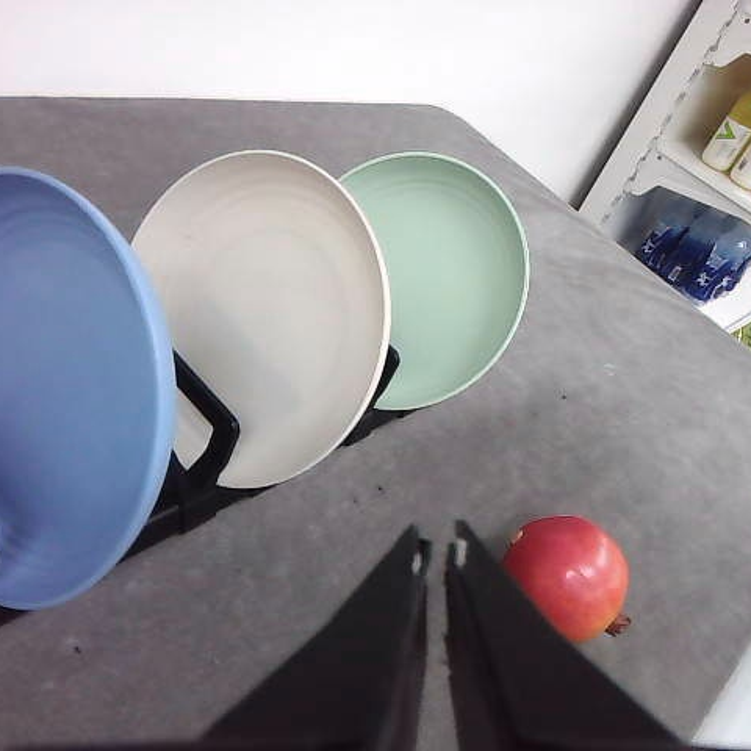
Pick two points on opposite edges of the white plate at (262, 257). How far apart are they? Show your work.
Real size ≈ 19.4 cm
Edges: (223, 157), (330, 449)
Apparent size = sqrt((330 - 223)^2 + (449 - 157)^2) = 311 px
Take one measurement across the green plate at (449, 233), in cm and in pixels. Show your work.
Real size ≈ 18.2 cm
Edges: (425, 154), (462, 389)
Apparent size = sqrt((462 - 425)^2 + (389 - 154)^2) = 238 px
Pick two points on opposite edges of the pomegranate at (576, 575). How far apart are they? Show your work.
Real size ≈ 9.6 cm
Edges: (532, 523), (623, 630)
Apparent size = sqrt((623 - 532)^2 + (630 - 523)^2) = 140 px
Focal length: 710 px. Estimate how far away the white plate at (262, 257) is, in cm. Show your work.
Distance from the camera = focal length * real size / apparent size = 710 * 19.4 / 311 = 44.3 cm
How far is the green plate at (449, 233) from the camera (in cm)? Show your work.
Distance from the camera = focal length * real size / apparent size = 710 * 18.2 / 238 = 54.3 cm
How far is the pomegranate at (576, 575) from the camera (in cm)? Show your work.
Distance from the camera = focal length * real size / apparent size = 710 * 9.6 / 140 = 48.7 cm
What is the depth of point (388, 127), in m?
1.011
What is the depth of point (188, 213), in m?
0.471
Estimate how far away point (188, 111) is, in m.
0.805
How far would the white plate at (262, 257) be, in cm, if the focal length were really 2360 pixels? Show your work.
Distance from the camera = focal length * real size / apparent size = 2360 * 19.4 / 311 = 147.2 cm
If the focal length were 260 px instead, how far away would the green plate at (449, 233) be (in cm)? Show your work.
Distance from the camera = focal length * real size / apparent size = 260 * 18.2 / 238 = 19.9 cm
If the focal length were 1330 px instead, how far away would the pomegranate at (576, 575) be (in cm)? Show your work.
Distance from the camera = focal length * real size / apparent size = 1330 * 9.6 / 140 = 91.2 cm
